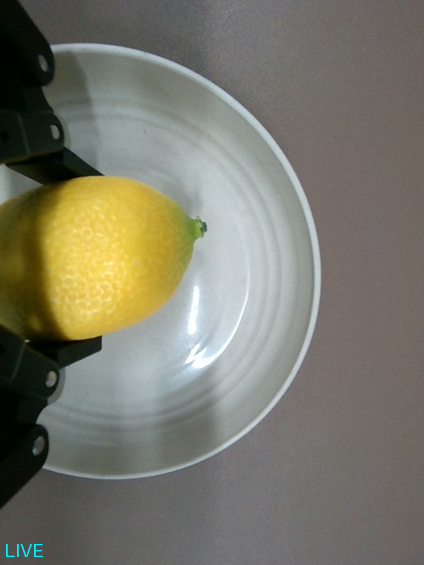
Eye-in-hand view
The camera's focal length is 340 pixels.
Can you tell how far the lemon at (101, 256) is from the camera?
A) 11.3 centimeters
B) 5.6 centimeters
A
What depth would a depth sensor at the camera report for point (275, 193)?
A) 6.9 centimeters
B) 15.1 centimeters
B
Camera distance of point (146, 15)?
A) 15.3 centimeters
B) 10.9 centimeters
A
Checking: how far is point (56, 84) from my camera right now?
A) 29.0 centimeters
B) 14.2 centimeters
B
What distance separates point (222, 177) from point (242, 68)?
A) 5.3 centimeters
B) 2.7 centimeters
A
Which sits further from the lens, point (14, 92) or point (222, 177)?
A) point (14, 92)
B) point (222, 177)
B
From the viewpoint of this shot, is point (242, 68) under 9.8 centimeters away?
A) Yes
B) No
B
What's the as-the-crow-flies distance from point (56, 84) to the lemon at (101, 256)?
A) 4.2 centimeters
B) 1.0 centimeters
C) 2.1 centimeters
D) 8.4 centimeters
D
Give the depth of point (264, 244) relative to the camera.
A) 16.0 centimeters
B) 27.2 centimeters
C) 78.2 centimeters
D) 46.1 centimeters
A
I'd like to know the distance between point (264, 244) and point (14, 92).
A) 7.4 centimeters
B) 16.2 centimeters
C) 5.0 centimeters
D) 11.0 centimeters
D
